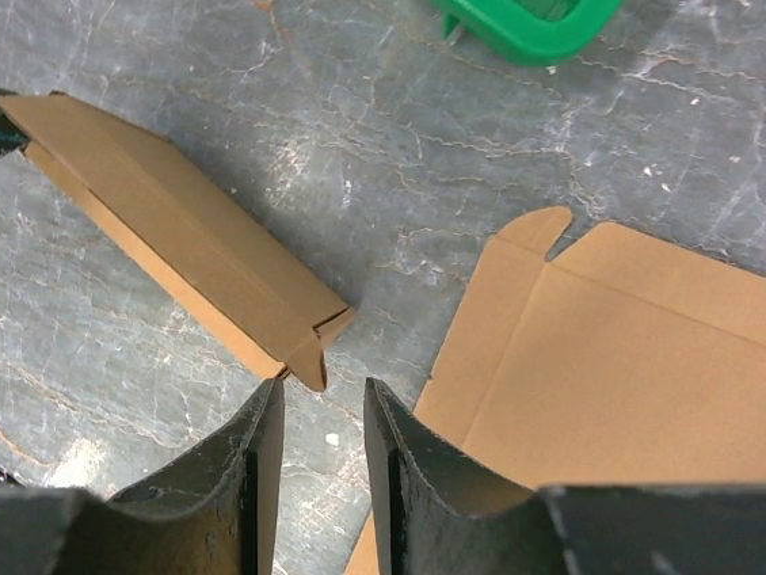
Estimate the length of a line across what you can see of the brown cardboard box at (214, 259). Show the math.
Physical size ~ 13.5 cm
Opposite edges: (36, 96), (323, 359)
Size in the image = sqrt((323 - 36)**2 + (359 - 96)**2) = 389 px
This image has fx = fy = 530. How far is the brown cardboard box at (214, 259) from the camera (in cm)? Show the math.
Distance = focal length * physical size / size in the image = 530 * 13.5 / 389 = 18.4 cm
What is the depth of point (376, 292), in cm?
26.1
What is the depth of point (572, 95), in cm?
23.3
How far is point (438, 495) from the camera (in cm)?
7.2
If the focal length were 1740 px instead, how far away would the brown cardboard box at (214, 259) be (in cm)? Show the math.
Distance = focal length * physical size / size in the image = 1740 * 13.5 / 389 = 60.4 cm
